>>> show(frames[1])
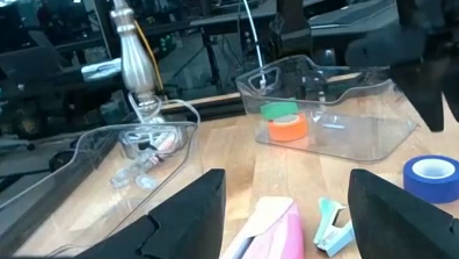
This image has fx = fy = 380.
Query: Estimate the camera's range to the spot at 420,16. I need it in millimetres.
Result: Maybe 314 mm.
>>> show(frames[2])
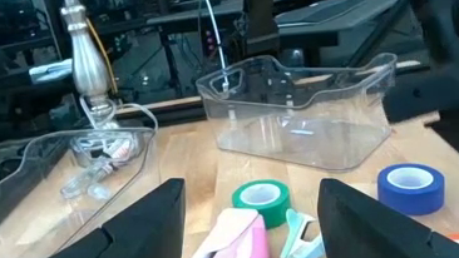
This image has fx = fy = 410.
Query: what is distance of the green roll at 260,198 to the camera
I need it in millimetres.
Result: Roughly 430 mm.
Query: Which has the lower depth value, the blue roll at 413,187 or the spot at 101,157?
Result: I'd say the blue roll at 413,187.
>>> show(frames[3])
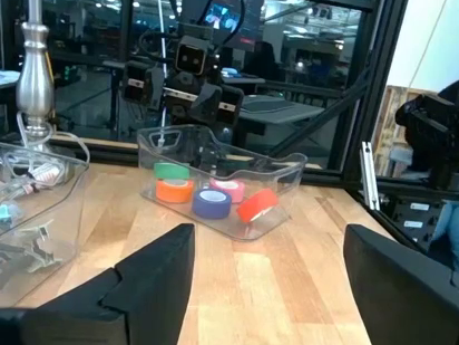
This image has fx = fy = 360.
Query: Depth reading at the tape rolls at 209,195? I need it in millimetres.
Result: Looks like 580 mm.
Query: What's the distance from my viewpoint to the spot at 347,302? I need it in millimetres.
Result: 411 mm, roughly.
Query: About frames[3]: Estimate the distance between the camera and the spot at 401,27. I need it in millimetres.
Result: It's roughly 702 mm from the lens.
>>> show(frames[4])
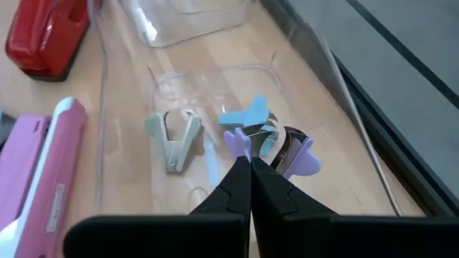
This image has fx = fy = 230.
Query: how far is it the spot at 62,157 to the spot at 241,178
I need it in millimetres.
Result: The distance is about 181 mm.
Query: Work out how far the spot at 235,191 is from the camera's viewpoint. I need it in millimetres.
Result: Approximately 71 mm.
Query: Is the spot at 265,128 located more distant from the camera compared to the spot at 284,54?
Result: No
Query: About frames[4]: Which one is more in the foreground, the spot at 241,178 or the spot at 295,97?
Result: the spot at 241,178
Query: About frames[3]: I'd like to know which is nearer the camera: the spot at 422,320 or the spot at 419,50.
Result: The spot at 422,320, by the look of it.
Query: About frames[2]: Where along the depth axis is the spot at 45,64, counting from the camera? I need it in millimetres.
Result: The camera is 2260 mm from the spot at 45,64.
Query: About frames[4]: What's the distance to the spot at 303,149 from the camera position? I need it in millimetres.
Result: 133 mm, roughly.
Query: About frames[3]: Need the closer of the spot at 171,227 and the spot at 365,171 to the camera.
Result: That would be the spot at 171,227.
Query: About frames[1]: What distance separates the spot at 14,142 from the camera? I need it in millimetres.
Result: The camera is 3617 mm from the spot at 14,142.
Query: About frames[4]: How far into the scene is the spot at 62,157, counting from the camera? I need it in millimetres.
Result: I'd estimate 192 mm.
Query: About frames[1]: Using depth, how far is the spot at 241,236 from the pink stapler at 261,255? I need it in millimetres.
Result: ~38 mm
